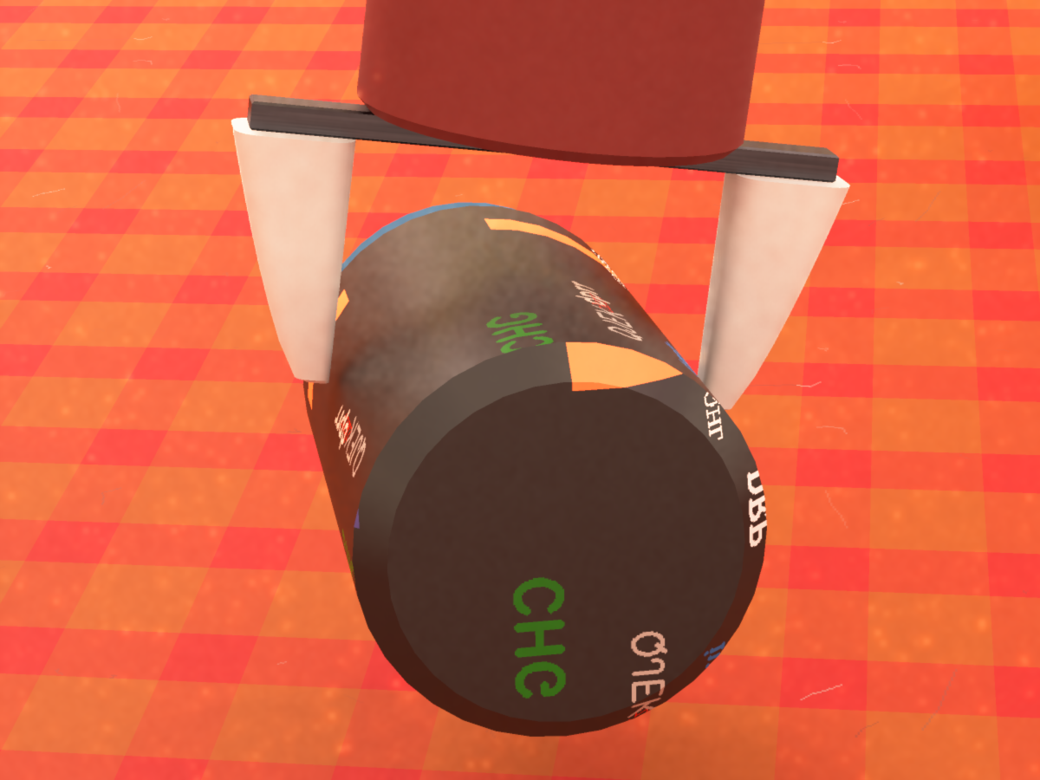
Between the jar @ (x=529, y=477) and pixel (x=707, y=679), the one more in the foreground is the jar @ (x=529, y=477).
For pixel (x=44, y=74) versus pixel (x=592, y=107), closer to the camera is pixel (x=592, y=107).
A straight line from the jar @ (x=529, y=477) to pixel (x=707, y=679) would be 0.162 m long.
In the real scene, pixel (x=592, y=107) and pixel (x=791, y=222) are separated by 0.068 m, point to point.
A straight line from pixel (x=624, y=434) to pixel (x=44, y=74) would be 0.590 m long.
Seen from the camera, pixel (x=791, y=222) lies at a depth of 0.518 m.
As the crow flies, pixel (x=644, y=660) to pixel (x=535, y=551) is 0.032 m.
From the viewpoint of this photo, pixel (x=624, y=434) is 0.460 m away.
